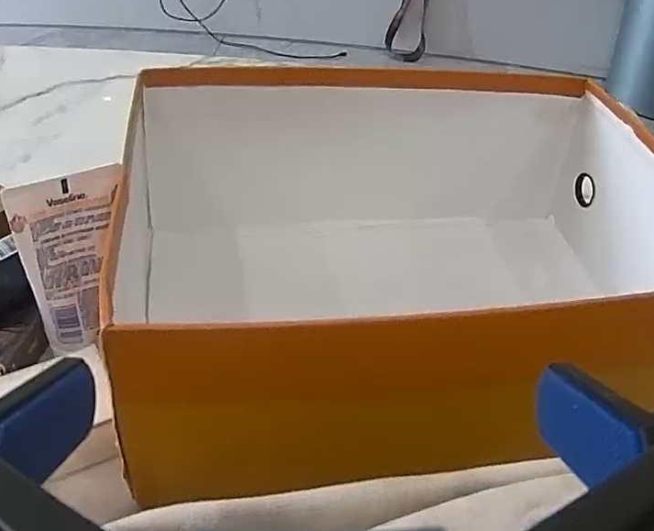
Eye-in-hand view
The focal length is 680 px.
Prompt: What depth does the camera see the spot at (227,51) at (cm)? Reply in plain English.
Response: The distance from the camera to the spot at (227,51) is 173.2 centimetres.

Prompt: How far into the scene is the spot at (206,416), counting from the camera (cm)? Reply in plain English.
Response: Looking through the camera, the spot at (206,416) is about 24.3 centimetres away.

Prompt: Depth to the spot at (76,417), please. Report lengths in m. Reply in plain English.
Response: Relative to the camera, the spot at (76,417) sits at a depth of 0.117 metres.

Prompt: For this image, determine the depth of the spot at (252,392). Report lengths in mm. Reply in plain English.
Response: In this image, the depth of the spot at (252,392) is roughly 240 millimetres.

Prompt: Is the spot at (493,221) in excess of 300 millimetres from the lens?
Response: yep

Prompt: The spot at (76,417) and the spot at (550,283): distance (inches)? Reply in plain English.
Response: The spot at (76,417) and the spot at (550,283) sit about 14.7 inches from each other.

